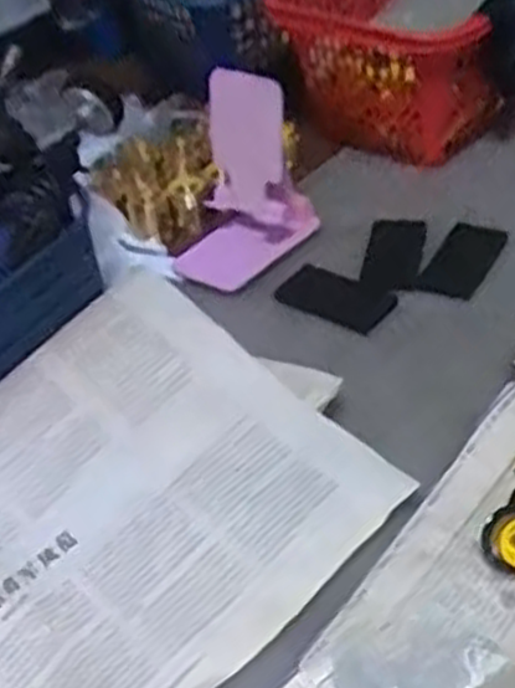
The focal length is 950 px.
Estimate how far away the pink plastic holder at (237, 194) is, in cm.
67.3
